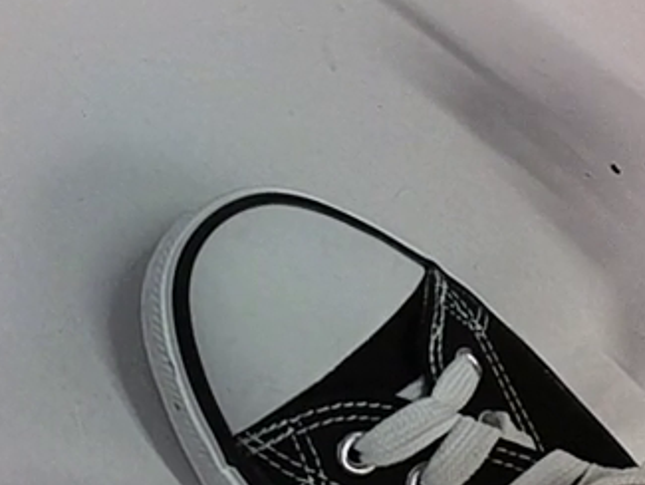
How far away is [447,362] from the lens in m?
0.16

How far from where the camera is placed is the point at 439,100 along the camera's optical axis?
0.870ft

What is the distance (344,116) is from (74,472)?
0.15m

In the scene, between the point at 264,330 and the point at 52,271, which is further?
the point at 52,271

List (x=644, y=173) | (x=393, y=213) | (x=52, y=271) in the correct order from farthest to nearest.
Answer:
(x=644, y=173)
(x=393, y=213)
(x=52, y=271)

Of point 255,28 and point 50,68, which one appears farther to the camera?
point 255,28

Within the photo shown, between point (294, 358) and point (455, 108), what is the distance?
0.509 feet

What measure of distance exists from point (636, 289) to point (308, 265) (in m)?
0.15

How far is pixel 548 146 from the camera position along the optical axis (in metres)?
0.27

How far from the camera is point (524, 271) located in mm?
230

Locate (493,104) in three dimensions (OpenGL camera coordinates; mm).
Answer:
(72, 57, -273)

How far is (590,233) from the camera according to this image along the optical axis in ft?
0.82

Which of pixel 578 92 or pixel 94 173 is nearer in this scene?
pixel 94 173

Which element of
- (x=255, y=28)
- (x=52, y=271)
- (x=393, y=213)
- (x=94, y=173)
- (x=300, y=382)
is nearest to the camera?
(x=300, y=382)

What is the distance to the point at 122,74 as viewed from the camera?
23.0 cm

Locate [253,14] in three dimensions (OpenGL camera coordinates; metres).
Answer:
(-0.027, 0.093, -0.264)

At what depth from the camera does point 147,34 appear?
24.4cm

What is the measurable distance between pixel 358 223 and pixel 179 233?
0.05 metres

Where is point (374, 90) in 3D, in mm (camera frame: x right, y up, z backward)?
(20, 59, -257)

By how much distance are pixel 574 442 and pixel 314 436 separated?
0.08 m

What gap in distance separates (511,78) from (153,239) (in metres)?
0.18

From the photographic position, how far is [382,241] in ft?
0.58

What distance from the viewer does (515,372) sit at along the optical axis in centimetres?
17.1
